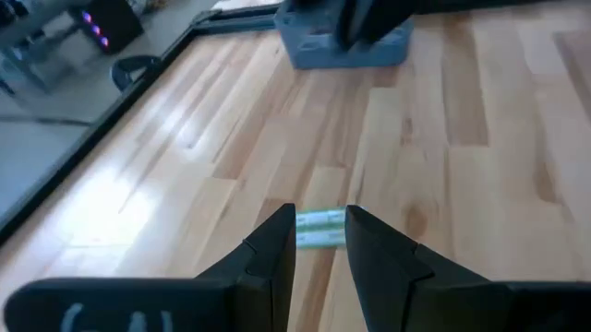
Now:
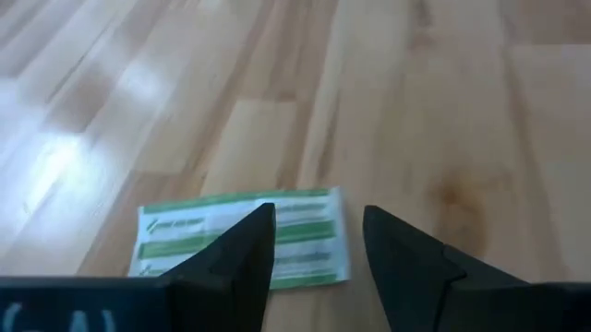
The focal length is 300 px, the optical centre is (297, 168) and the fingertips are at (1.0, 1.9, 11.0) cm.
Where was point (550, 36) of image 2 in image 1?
[468, 142]
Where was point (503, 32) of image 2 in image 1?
[446, 139]
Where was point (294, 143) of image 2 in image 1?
[344, 188]
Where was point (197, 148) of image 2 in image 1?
[297, 187]
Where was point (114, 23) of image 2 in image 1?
[241, 120]
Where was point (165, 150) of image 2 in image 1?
[282, 188]
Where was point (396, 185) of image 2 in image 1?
[388, 208]
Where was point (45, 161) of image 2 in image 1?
[218, 194]
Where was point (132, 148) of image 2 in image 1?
[264, 187]
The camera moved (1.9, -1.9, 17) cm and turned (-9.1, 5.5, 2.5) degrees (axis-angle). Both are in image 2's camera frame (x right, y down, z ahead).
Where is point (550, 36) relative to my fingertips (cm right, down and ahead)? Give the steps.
Match in image 1: (468, 142)
Lens distortion: small
With the camera's turn undone = (468, 142) rotated by (9.1, -5.5, -2.5) degrees = (434, 89)
Parallax in x = 434 − 550 = -116 px
Pixels from centre = 434 − 297 = 137 px
Depth = (focal length × move right − pixels from centre × move ahead) ÷ parallax = (300 × 1.9 − 137 × 17) ÷ (-116) = (570 − 2329) ÷ (-116) = -1759 ÷ (-116) = 15.2 cm
Right of the camera ≈ 13.0 cm
Down from the camera ≈ -6.8 cm
From the fingertips = (right, down, depth) − fingertips = (13.0, -6.8, 15.2) − (1.0, 1.9, 11.0) = (12.0, -8.7, 4.2) cm
Would closing now pinch that exact spot? no
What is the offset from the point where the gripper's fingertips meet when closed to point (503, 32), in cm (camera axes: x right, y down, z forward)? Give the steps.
Match in image 1: (446, 139)
Lens distortion: small
With the camera's turn undone = (446, 139) rotated by (9.1, -5.5, -2.5) degrees = (413, 86)
Parallax in x = 413 − 503 = -90 px
Pixels from centre = 413 − 297 = 116 px
Depth = (focal length × move right − pixels from centre × move ahead) ÷ parallax = (300 × 1.9 − 116 × 17) ÷ (-90) = (570 − 1972) ÷ (-90) = -1402 ÷ (-90) = 15.6 cm
Right of the camera ≈ 10.9 cm
Down from the camera ≈ -7.2 cm
From the fingertips = (right, down, depth) − fingertips = (10.9, -7.2, 15.6) − (1.0, 1.9, 11.0) = (9.9, -9.1, 4.6) cm
Would closing now pinch that exact spot? no
